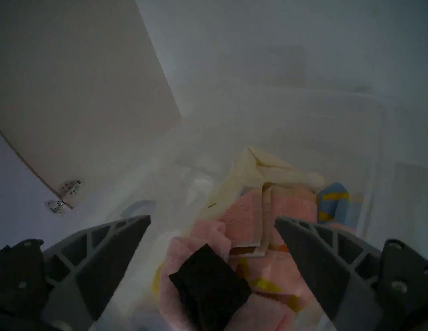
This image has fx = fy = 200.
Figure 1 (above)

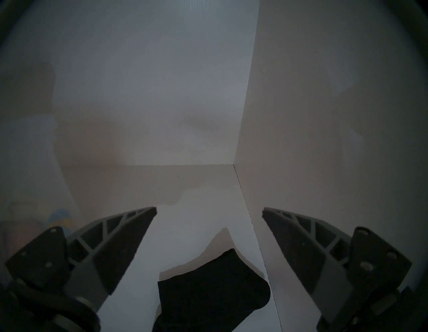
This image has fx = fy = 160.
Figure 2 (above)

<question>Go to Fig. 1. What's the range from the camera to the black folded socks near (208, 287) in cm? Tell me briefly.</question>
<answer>Close to 22.6 centimetres.</answer>
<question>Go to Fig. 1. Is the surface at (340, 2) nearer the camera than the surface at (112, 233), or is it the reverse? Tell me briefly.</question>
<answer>The surface at (112, 233) is closer.</answer>
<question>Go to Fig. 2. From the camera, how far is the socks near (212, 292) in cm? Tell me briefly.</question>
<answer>Close to 24.0 centimetres.</answer>
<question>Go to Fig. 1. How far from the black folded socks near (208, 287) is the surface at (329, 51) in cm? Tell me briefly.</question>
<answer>Somewhere around 47.3 centimetres.</answer>
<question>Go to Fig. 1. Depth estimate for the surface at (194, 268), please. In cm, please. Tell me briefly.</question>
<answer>Somewhere near 24.5 centimetres.</answer>
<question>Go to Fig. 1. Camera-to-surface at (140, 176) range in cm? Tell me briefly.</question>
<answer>About 61.7 centimetres.</answer>
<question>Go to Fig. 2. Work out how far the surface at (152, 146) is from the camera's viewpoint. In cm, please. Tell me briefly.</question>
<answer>Maybe 42.8 centimetres.</answer>
